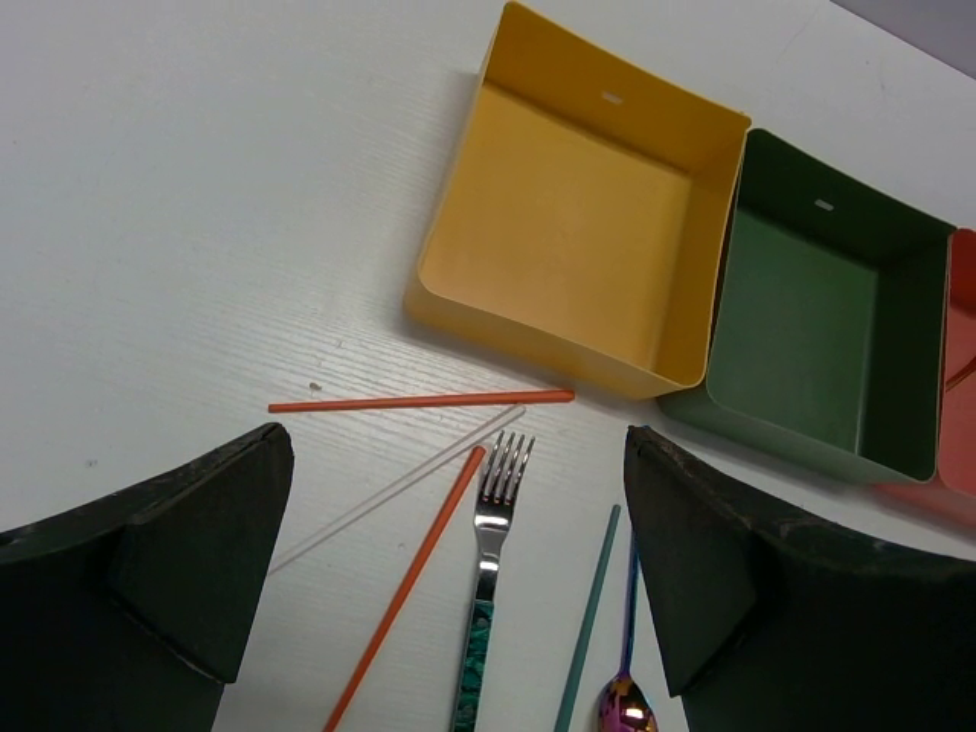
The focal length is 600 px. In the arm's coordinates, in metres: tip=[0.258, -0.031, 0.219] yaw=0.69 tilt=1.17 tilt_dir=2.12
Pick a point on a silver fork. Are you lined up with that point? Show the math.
Silver fork: at (507, 464)
Going straight down, the gripper lands at: (354, 491)
Offset right in the picture ≈ 0.092 m
Offset up in the picture ≈ 0.019 m
Picture right, in the arm's axes = (cos(yaw), sin(yaw)) = (cos(0.69), sin(0.69)) = (0.771, 0.637)
Picture up, in the arm's axes = (-sin(yaw), cos(yaw)) = (-0.637, 0.771)
Move = offset right × picture right + offset up × picture up = 0.092 × (0.771, 0.637) + 0.019 × (-0.637, 0.771) = (0.059, 0.073) m
Goal = tip + move = (0.258, -0.031) + (0.059, 0.073) = (0.317, 0.042) m
Length of the move = √(0.059² + 0.073²) = 0.094 m
Lined up (within 0.02 m)? 0.094 ≥ 0.02, so no
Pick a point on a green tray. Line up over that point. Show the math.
Green tray: at (825, 362)
Going straight down, the gripper lands at: (354, 491)
Offset right in the picture ≈ 0.351 m
Offset up in the picture ≈ 0.105 m
Picture right, in the arm's axes = (cos(yaw), sin(yaw)) = (cos(0.69), sin(0.69)) = (0.771, 0.637)
Picture up, in the arm's axes = (-sin(yaw), cos(yaw)) = (-0.637, 0.771)
Move = offset right × picture right + offset up × picture up = 0.351 × (0.771, 0.637) + 0.105 × (-0.637, 0.771) = (0.204, 0.305) m
Goal = tip + move = (0.258, -0.031) + (0.204, 0.305) = (0.462, 0.274) m
Length of the move = √(0.204² + 0.305²) = 0.367 m
Already lined up (within 0.02 m)? 0.367 ≥ 0.02, so no
